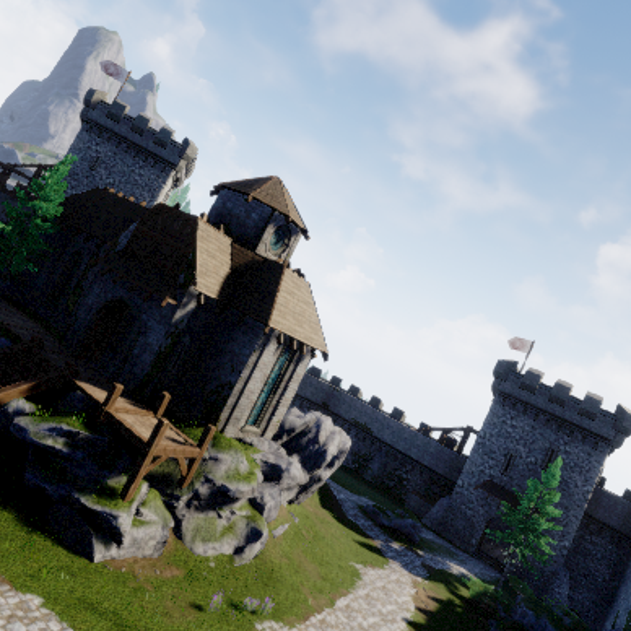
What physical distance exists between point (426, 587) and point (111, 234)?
96.7 ft

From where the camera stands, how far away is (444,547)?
45596 mm

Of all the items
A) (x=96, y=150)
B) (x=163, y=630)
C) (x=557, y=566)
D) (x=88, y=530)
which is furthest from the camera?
(x=96, y=150)

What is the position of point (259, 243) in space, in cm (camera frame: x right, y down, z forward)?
(-319, -413, 2870)

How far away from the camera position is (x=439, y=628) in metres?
29.1

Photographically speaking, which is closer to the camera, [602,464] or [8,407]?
[8,407]

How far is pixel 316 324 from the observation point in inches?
1192

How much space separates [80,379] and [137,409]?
2.88 metres

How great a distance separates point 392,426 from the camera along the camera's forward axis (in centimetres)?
5780

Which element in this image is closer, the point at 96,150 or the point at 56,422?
the point at 56,422

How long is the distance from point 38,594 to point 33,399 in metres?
8.58

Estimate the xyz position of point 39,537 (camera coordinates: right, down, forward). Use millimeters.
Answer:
(-9375, 7430, 17975)

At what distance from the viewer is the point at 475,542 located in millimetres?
48907

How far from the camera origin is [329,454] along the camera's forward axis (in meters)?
31.3

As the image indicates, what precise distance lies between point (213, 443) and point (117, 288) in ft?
30.8

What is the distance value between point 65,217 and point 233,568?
80.6 feet

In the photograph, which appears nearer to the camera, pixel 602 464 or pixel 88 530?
pixel 88 530

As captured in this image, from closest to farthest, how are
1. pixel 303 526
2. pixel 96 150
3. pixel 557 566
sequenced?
pixel 303 526, pixel 557 566, pixel 96 150

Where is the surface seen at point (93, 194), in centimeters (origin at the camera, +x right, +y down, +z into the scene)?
(-1591, -873, 3586)

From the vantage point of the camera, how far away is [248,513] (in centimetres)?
2432

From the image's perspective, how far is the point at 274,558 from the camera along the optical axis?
994 inches

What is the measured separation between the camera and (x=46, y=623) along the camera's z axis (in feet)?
48.7

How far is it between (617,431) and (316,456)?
29428 mm
